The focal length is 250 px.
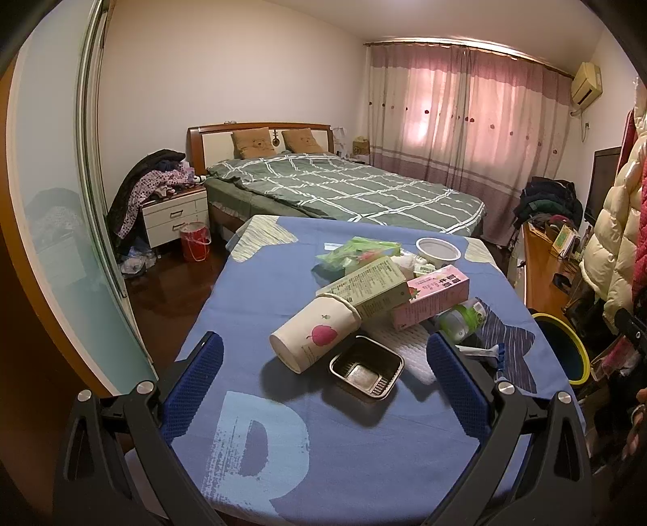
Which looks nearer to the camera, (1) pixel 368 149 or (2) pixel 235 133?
(2) pixel 235 133

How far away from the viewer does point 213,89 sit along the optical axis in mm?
1818

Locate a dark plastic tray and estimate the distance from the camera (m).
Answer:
[365, 370], 0.283 m

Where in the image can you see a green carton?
(369, 287)

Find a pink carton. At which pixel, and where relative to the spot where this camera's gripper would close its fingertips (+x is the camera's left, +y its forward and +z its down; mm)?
(434,300), offset (-153, 179, 9)

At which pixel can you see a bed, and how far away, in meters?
[343,190], 1.712 meters

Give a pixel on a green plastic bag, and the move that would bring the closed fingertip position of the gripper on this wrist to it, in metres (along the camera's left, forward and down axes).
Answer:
[355,251], offset (-0.061, 0.299, -0.062)

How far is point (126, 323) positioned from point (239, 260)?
2.578 ft

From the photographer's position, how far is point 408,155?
10.187ft

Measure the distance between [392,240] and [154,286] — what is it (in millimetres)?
1727

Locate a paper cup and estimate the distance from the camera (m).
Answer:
(313,338), 0.256 m

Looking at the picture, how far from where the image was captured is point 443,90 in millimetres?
2372

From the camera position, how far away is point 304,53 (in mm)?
2245

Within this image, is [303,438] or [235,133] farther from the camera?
[235,133]

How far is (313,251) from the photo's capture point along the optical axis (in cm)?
52.3

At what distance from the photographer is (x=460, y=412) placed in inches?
2.78

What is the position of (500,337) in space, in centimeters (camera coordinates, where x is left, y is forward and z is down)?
(-30.1, 32.5, 11.7)

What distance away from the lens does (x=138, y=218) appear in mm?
1581

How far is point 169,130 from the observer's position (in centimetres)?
172.4

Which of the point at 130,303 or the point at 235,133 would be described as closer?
the point at 130,303

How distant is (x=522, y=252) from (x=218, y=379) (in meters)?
1.941

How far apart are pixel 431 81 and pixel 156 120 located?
10.856 ft

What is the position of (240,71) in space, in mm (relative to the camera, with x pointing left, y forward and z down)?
(835, 1899, -2042)
